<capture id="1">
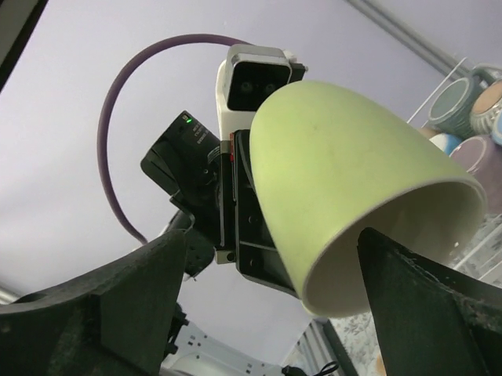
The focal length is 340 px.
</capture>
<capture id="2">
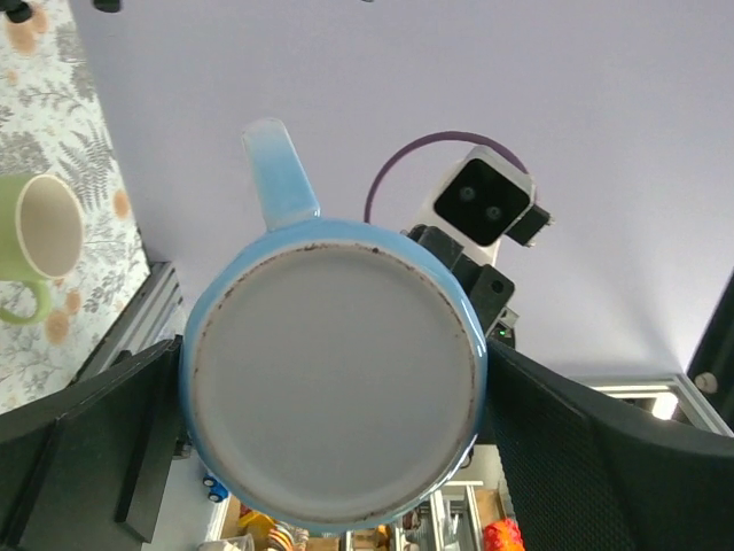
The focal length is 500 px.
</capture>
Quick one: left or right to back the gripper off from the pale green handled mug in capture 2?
right

